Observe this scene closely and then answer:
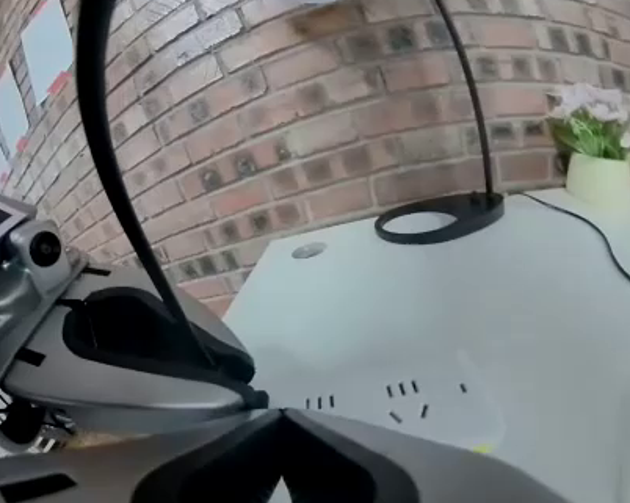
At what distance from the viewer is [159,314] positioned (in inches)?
4.17

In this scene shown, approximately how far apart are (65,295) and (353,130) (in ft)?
1.382

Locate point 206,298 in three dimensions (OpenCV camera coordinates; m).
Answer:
(-0.282, 0.118, 0.561)

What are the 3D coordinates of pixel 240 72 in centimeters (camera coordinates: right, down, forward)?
(-11.6, -31.0, 35.1)

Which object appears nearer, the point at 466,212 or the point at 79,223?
the point at 466,212

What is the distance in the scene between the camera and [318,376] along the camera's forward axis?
158 mm

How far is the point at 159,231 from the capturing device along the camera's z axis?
0.490 meters

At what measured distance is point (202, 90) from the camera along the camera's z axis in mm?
364

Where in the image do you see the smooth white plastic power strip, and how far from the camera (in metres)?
(411, 398), 0.125 metres

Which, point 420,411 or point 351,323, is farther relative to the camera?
point 351,323

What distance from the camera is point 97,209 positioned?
18.66 inches

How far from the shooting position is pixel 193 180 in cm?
43.7

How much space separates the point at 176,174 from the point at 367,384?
0.498 m

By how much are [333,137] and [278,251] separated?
0.217 metres

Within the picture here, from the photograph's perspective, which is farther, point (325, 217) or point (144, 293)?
point (325, 217)

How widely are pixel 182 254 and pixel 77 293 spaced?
1.540 ft

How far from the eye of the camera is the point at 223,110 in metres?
0.379

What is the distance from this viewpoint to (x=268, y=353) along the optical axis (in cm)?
19.3
